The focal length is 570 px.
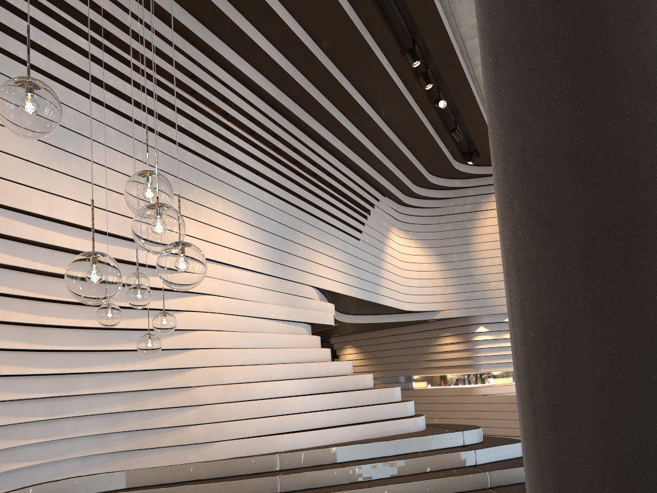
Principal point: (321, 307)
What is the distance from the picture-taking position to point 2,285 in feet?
12.5

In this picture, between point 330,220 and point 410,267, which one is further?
point 410,267

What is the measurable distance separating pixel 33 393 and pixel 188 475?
165cm

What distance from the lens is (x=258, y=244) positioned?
21.8ft

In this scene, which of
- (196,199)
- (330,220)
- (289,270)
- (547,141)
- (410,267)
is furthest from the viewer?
(410,267)

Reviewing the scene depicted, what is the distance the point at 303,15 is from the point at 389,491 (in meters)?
5.33

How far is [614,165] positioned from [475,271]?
12.4 meters

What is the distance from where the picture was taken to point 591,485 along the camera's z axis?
2.01 ft

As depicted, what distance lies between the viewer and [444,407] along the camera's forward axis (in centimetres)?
1390

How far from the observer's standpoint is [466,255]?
41.6 ft

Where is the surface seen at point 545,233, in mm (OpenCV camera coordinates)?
(263, -87, 664)

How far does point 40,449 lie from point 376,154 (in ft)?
24.2

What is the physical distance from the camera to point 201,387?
5.45 m

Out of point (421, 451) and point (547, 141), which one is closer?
point (547, 141)

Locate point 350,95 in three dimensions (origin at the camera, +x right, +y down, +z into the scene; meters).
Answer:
(0.41, -3.04, 8.13)

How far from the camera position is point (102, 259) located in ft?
5.64

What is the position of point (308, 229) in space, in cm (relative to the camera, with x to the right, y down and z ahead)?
(-18, -111, 801)

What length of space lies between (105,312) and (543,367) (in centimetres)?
356

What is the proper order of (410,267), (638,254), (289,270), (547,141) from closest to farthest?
(638,254) < (547,141) < (289,270) < (410,267)

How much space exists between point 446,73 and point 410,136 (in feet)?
5.96

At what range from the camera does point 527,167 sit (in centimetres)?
69

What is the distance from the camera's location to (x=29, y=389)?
4.32 m

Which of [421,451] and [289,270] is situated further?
[289,270]
